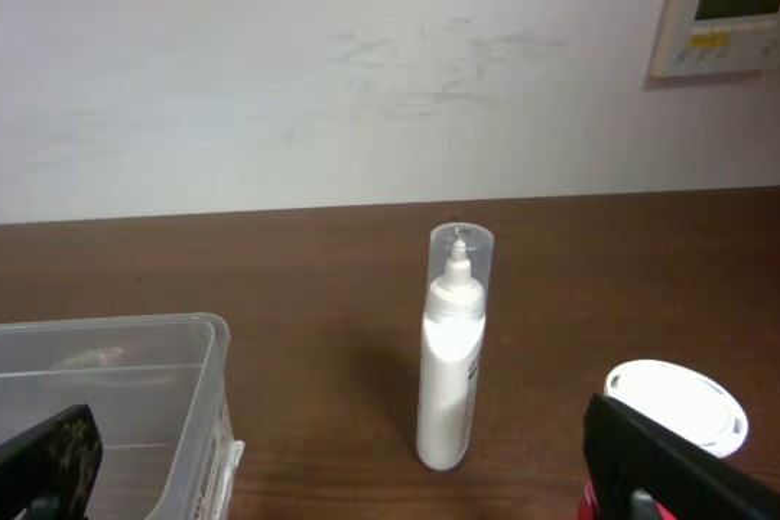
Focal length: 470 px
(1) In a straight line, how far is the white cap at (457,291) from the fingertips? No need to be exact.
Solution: Approx. 0.13 m.
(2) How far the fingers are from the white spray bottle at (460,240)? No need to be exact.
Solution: Approx. 0.15 m.
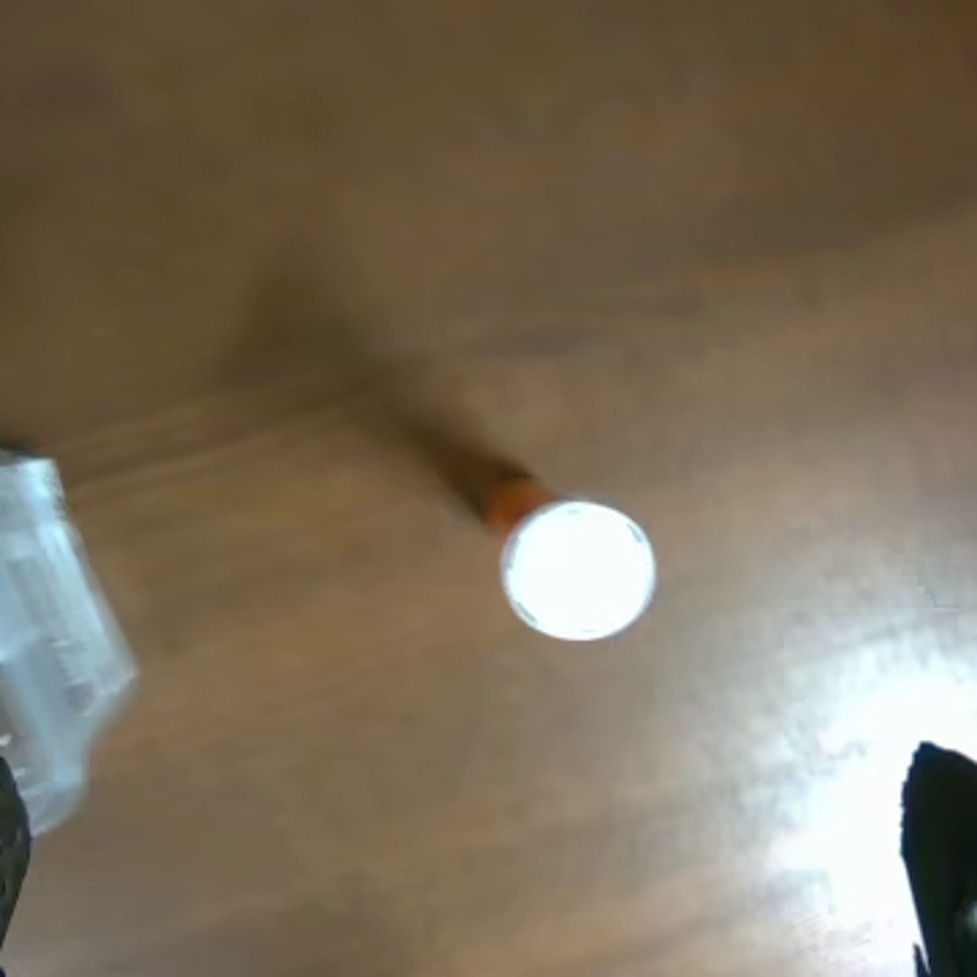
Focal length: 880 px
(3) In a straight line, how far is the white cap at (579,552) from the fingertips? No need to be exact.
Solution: Approx. 0.13 m.
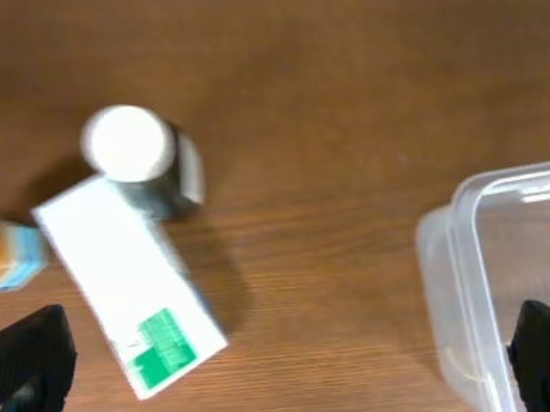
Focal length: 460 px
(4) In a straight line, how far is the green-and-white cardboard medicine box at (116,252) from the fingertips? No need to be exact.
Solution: Approx. 0.19 m.
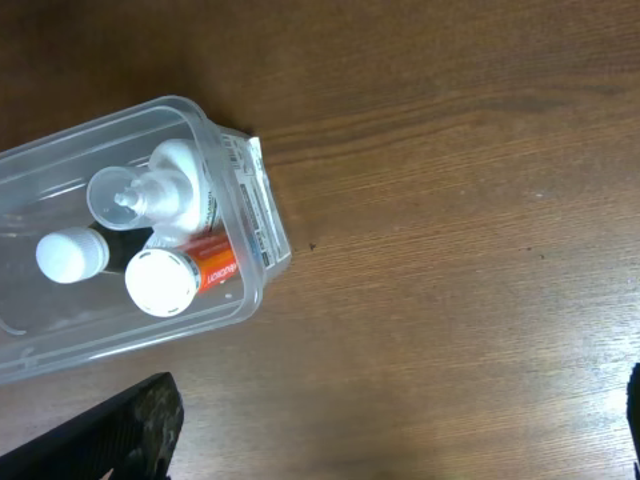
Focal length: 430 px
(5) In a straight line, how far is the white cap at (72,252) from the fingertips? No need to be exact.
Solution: Approx. 0.23 m.
